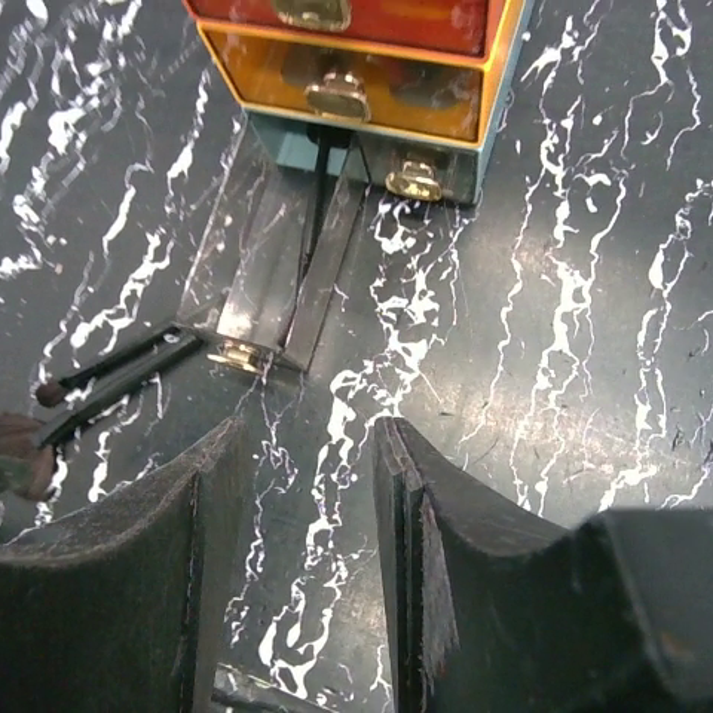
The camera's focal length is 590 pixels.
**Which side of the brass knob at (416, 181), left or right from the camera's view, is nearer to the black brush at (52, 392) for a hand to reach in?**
left

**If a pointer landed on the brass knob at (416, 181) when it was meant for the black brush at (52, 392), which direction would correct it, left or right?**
left

